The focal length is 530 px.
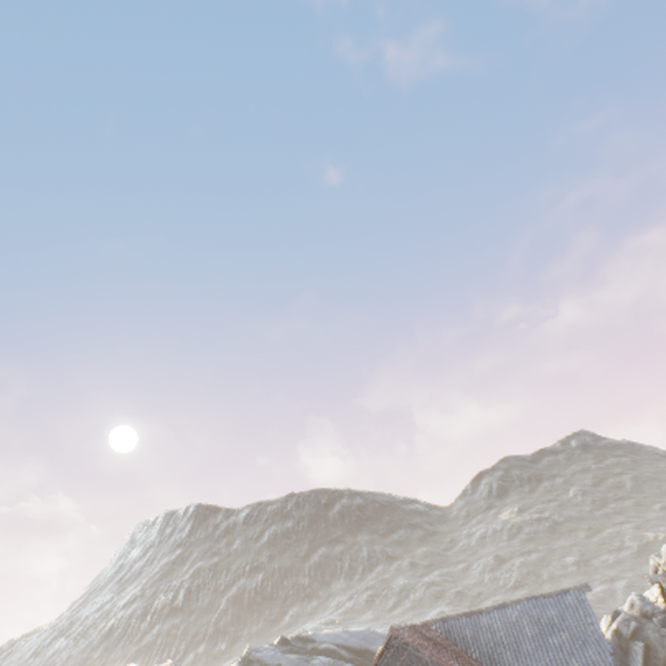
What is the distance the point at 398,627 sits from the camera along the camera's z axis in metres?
19.4

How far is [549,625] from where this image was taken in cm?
2319

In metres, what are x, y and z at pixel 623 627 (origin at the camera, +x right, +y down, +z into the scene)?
(16.57, 17.31, 30.22)

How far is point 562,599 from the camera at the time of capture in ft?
79.5

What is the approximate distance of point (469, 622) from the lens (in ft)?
81.0

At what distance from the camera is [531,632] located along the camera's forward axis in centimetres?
2323

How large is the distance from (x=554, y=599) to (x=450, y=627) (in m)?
4.96

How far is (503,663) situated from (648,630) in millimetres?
12592

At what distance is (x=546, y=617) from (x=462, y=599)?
197 feet

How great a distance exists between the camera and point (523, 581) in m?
78.1

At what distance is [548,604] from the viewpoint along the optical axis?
79.5 ft

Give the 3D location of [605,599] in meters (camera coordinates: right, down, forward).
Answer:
(33.25, 33.63, 64.96)

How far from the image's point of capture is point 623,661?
29.0 m

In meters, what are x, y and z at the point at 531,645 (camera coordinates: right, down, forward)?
(8.68, 14.06, 22.67)

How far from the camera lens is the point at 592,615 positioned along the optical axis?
75.4 feet

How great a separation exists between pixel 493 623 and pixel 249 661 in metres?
20.5
